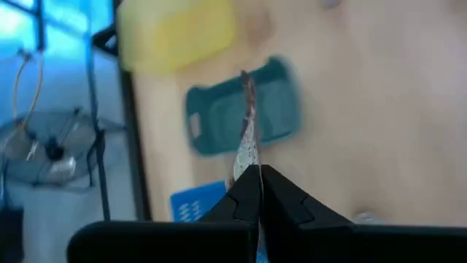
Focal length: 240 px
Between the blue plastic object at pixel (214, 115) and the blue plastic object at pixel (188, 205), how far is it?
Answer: 14.1 centimetres
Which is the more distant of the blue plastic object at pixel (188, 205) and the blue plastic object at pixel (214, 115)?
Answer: the blue plastic object at pixel (214, 115)
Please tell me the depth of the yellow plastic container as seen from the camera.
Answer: 44.5 centimetres
